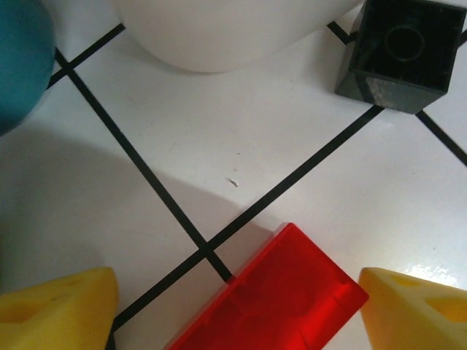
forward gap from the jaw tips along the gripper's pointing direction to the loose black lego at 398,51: 3.4 cm
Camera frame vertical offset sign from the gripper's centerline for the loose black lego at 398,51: up
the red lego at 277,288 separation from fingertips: 1.4 cm
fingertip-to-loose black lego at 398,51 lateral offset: right by 5.3 cm
